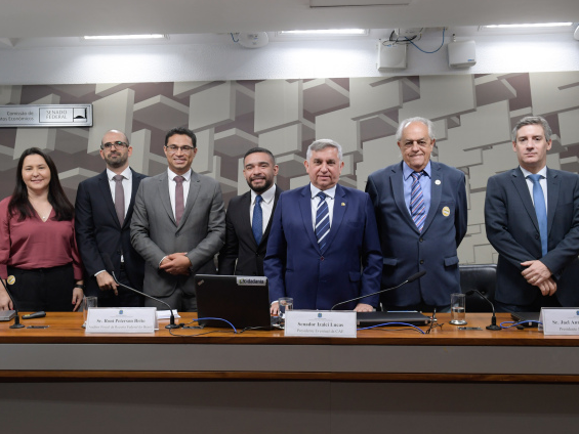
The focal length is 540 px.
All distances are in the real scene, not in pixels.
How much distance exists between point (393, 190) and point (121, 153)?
5.55 feet

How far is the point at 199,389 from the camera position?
1900 millimetres

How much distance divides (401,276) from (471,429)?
95 cm

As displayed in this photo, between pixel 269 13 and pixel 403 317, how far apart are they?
2152 millimetres

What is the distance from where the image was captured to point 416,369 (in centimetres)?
187

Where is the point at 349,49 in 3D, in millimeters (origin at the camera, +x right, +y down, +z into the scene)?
(479, -1331, 4295)

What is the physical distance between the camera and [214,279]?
1983mm

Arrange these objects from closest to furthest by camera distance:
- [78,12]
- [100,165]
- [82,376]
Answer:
[82,376] → [78,12] → [100,165]

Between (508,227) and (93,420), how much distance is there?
2.11 meters

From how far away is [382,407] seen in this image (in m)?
1.88

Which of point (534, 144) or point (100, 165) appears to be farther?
point (100, 165)

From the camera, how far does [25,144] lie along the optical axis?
4212 mm

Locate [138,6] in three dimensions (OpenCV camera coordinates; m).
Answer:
(-0.90, -1.26, 3.18)

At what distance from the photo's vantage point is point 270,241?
109 inches

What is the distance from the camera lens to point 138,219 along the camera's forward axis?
3.06 m

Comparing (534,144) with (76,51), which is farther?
(76,51)

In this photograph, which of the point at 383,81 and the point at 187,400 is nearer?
the point at 187,400

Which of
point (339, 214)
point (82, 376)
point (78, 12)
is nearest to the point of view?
point (82, 376)

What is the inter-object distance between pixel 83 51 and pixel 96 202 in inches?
68.3

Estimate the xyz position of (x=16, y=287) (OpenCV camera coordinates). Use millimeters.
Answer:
(-1461, 376, 2827)

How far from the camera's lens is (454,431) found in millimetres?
1878

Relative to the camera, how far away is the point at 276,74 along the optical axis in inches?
169

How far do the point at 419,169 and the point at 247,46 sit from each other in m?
2.08
